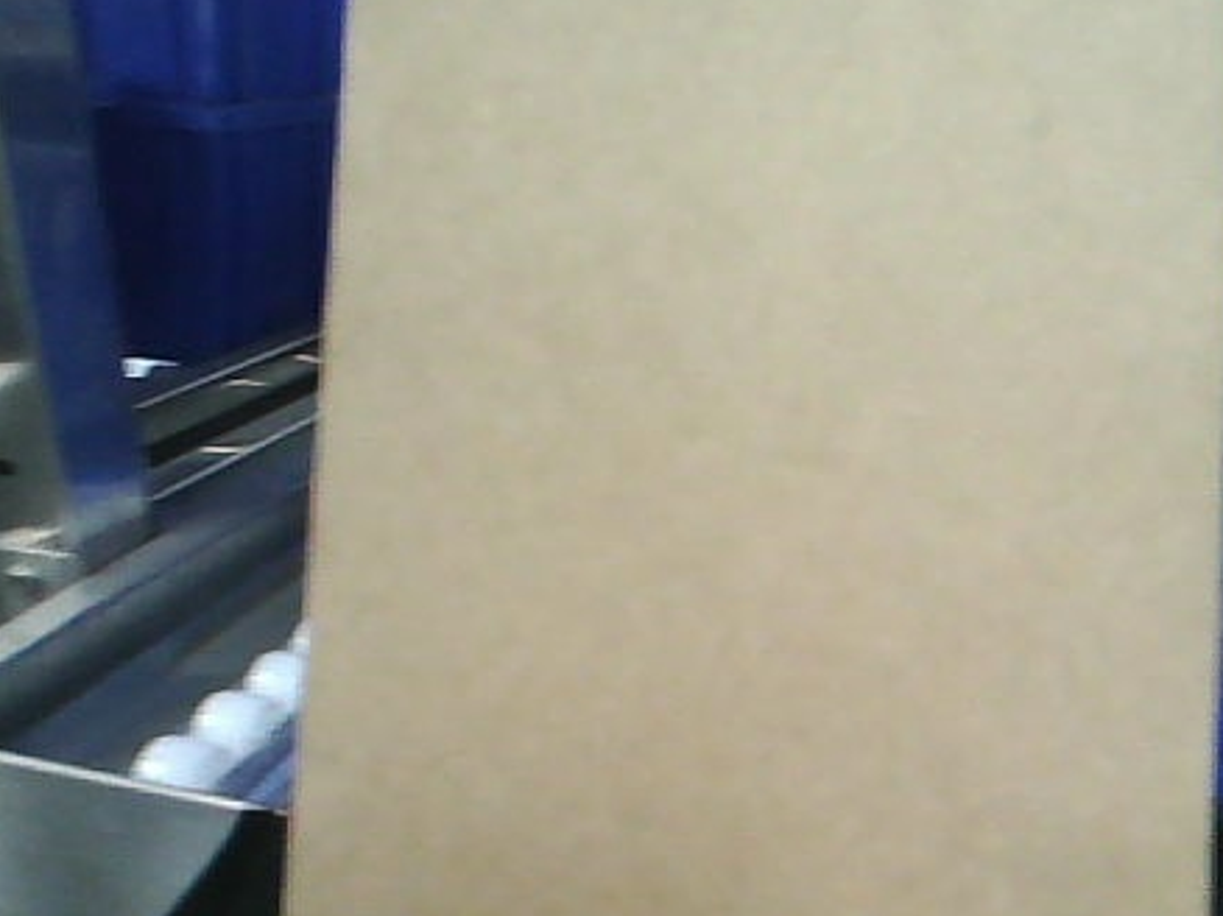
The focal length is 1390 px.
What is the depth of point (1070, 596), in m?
0.084
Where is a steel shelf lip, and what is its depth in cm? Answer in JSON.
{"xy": [15, 833], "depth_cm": 43.4}
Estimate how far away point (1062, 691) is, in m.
0.085
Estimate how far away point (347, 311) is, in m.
0.085
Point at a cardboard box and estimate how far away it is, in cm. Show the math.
Position in the image: (769, 534)
Endpoints: (311, 546), (1218, 582)
Size in pixels = sqrt((1218 - 311)^2 + (582 - 546)^2) = 908 px
Real size ≈ 5.5 cm
Depth = focal length * real size / size in pixels = 1390 * 5.5 / 908 = 8.4 cm
